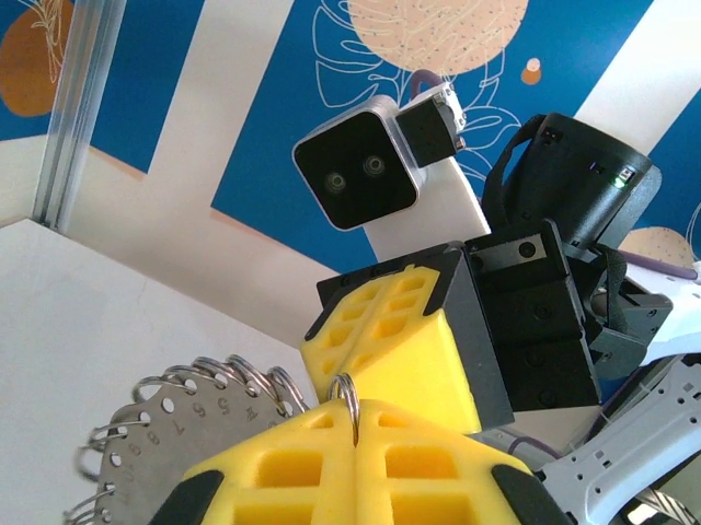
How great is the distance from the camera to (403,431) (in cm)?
7.5

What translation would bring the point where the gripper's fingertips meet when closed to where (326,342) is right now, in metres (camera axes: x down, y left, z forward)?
(-0.009, 0.009, 0.044)

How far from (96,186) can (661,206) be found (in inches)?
34.76

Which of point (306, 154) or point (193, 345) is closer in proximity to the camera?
point (306, 154)

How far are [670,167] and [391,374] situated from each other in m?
0.70

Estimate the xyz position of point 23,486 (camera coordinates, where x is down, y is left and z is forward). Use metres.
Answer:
(0.191, 0.278, 0.363)

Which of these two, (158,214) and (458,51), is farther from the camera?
(158,214)

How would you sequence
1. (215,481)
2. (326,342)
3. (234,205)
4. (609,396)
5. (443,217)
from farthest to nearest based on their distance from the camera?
(609,396)
(234,205)
(443,217)
(326,342)
(215,481)

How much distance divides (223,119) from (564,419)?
787 mm

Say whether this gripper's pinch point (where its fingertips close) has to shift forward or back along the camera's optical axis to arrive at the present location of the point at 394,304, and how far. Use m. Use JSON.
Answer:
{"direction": "forward", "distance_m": 0.045}

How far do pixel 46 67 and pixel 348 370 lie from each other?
2.230 feet

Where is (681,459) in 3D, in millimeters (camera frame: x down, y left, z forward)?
(185, -308, 398)

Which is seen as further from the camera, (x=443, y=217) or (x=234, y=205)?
(x=234, y=205)

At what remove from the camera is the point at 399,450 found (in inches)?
2.81

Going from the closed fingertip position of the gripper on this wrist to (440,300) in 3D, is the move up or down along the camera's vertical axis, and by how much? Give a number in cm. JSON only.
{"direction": "up", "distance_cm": 2.4}

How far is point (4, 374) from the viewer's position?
435 millimetres

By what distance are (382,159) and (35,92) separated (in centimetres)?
62.6

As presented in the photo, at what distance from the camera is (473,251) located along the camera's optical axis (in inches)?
6.71

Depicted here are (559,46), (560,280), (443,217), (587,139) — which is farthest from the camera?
(559,46)

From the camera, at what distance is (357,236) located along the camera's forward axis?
0.69 m

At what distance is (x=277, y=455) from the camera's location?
0.234 feet

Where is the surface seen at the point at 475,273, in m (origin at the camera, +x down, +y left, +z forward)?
(0.005, -0.049, 0.170)

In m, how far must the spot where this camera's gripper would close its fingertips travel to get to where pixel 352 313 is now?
0.06

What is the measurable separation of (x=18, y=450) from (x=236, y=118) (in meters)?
0.48

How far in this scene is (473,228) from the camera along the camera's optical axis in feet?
0.59

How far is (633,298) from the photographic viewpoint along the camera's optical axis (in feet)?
0.86

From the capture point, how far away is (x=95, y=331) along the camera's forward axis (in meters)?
0.54
